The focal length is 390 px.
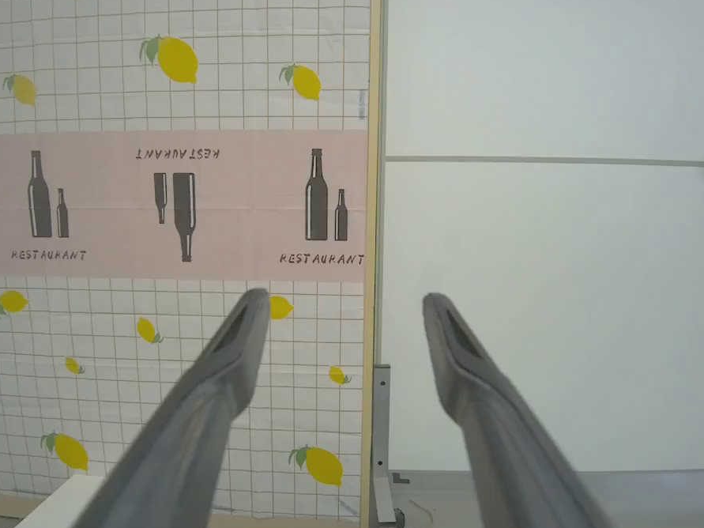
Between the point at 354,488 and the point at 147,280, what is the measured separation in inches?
25.02

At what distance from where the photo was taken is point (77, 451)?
85.5 centimetres

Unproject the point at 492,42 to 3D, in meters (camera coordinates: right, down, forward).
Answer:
(0.327, -0.516, 0.914)

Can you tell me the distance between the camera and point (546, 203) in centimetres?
95.7

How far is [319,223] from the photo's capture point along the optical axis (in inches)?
31.24

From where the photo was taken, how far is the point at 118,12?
2.444 feet

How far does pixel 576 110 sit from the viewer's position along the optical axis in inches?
36.70

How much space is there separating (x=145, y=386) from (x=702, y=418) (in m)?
1.38

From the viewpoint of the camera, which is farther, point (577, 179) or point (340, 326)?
point (577, 179)

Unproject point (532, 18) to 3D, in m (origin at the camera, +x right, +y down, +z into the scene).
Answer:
(0.419, -0.568, 0.907)

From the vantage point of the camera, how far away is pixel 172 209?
31.18 inches

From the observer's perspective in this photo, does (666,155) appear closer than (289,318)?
No

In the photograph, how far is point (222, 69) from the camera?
761 millimetres

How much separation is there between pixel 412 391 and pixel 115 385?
70.7 cm

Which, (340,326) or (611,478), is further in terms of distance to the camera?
(611,478)

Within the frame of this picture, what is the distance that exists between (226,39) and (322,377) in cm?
71.7

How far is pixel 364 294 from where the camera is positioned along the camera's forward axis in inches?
31.43

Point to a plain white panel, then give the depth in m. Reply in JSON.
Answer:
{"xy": [608, 299], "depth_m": 0.982}
